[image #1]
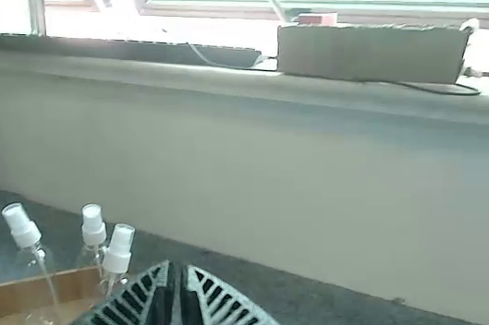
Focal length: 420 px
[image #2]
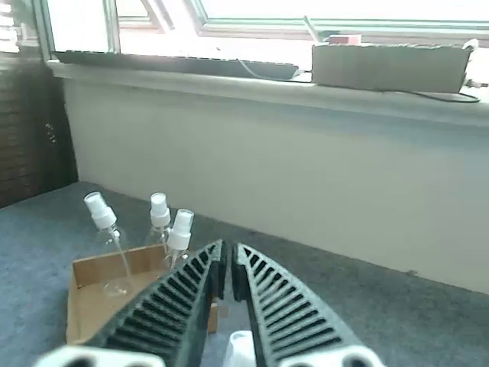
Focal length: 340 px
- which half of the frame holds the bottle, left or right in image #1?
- Left.
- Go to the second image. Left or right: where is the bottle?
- Left.
